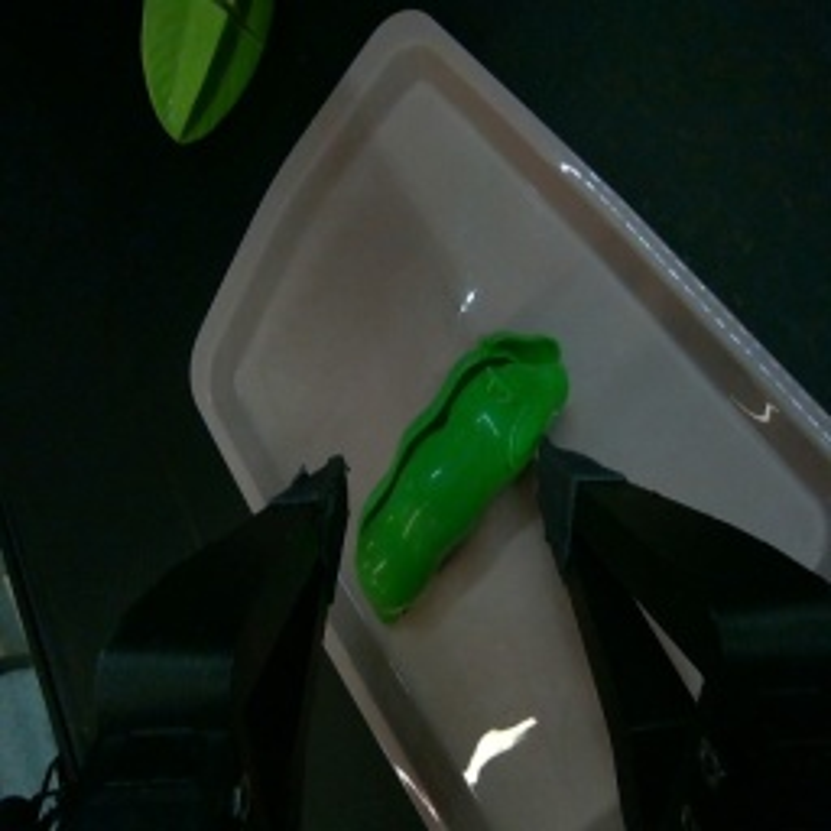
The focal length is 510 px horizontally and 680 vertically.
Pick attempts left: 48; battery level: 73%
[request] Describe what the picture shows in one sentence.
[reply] A shiny green pod-shaped object lies on a pale tray between two dark gripper fingers, with a green leaf-like object on the dark surface nearby.
[request] Does the pea at 462,475 fit in 1cm of space side to side? Yes or no?
[reply] No
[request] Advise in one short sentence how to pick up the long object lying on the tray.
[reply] Grip it gently across its narrow middle and lift it straight up.
[request] how far away is the plate at 339,196 from the camera in this shot
Use cm. Reply in plain English.
[reply] The camera is 20.3cm from the plate at 339,196.
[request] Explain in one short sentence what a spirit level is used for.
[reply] A spirit level is used to check whether a surface is perfectly horizontal or vertical.
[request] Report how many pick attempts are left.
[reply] 48 pick attempts
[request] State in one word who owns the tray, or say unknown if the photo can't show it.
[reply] Unknown
